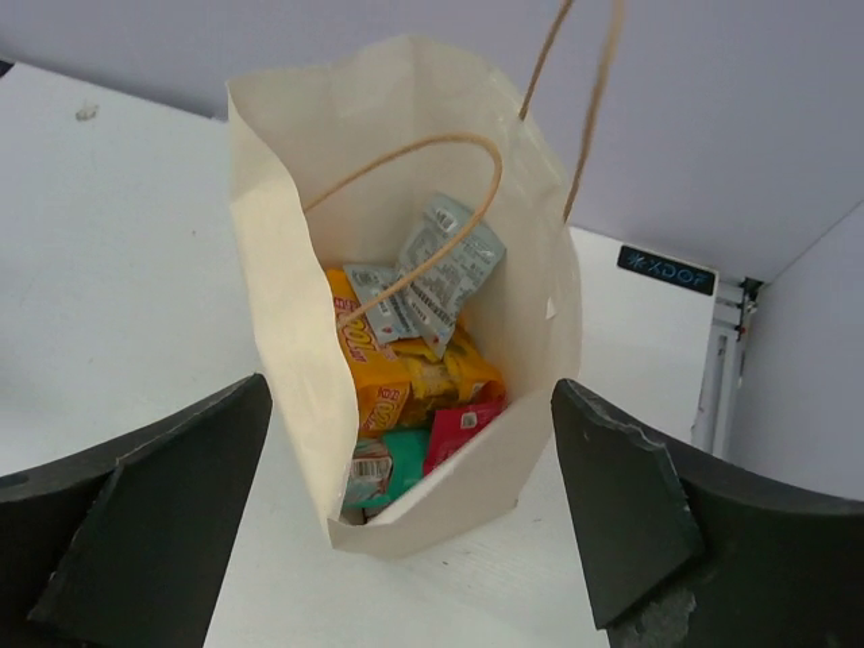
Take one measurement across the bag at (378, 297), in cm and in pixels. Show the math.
Real span ≈ 17.1 cm
Edges: (250, 302), (579, 290)
Span in pixels = √((579 - 250)² + (302 - 290)²) = 329 px
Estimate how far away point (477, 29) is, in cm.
47.5
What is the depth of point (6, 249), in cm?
61.1
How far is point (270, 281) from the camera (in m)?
0.280
